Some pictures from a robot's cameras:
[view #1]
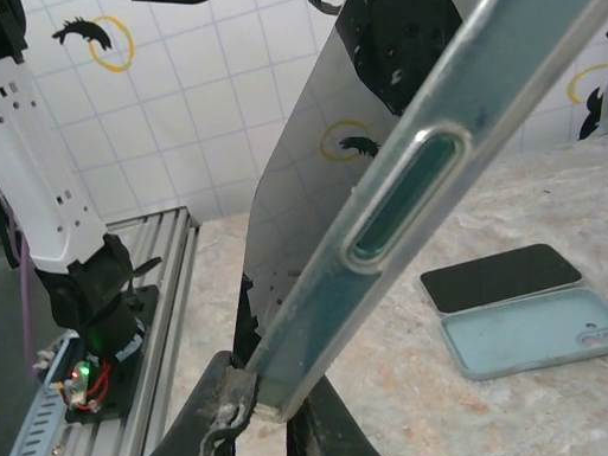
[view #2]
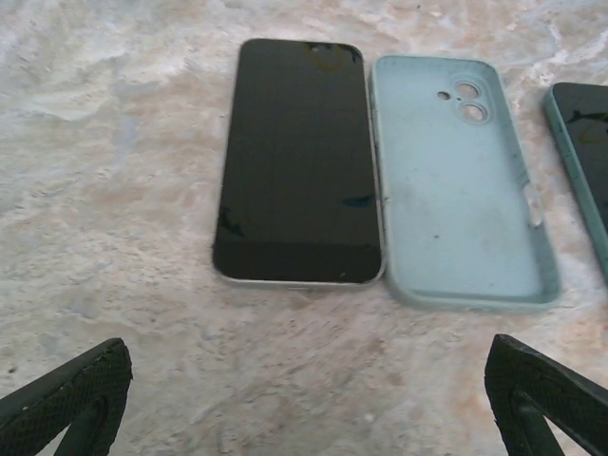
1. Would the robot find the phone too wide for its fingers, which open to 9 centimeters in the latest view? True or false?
False
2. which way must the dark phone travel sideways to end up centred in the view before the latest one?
left
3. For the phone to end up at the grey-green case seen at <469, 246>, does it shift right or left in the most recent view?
right
